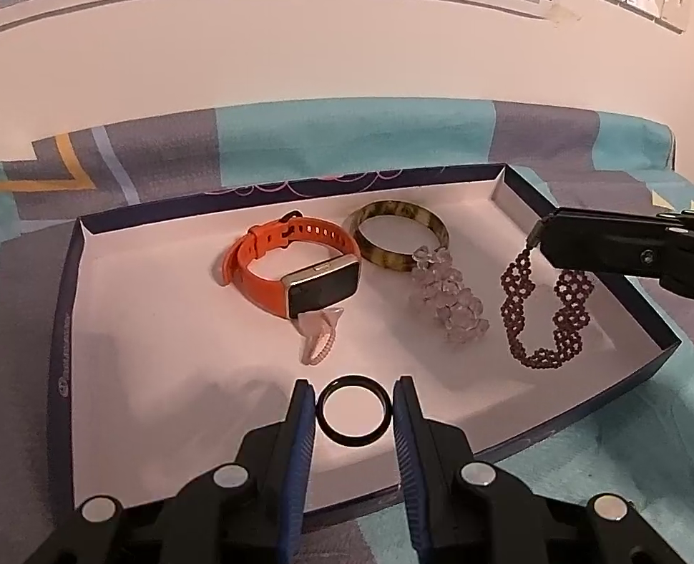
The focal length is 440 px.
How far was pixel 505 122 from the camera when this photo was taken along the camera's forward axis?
1.282 feet

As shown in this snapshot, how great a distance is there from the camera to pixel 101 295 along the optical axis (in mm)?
215

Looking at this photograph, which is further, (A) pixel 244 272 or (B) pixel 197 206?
(B) pixel 197 206

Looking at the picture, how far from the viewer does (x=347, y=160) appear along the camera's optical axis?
0.351 m

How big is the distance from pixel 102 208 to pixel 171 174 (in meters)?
0.061

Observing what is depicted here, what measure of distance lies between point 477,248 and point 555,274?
56mm

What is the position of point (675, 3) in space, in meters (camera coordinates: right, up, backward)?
(0.423, 0.360, -0.360)

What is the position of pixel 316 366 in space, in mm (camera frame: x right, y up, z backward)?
(-14, -39, -201)

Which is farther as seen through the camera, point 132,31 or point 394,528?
point 132,31

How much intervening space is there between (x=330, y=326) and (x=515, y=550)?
15.8 centimetres

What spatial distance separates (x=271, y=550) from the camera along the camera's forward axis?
65mm

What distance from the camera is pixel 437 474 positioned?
80mm

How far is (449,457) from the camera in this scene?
0.281 feet

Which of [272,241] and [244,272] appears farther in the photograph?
[272,241]

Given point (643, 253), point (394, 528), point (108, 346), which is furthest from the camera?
point (108, 346)

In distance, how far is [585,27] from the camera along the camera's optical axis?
36.4 cm

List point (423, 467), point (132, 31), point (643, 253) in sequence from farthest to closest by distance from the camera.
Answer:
1. point (132, 31)
2. point (643, 253)
3. point (423, 467)

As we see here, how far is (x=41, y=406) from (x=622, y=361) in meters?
0.309

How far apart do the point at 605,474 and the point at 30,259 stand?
344 millimetres

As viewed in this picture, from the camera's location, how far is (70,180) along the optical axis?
0.902 ft

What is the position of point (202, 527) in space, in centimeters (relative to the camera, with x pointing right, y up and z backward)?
(-2.5, -4.2, -6.4)

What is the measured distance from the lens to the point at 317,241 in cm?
26.3

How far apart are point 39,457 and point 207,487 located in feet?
0.434
